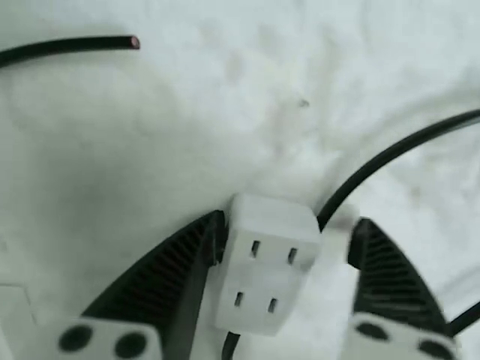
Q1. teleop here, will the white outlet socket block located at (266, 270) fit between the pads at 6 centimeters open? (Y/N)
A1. Y

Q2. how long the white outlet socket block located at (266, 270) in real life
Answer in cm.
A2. 5.7 centimeters

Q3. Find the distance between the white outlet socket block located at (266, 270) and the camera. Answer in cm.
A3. 12.6 centimeters

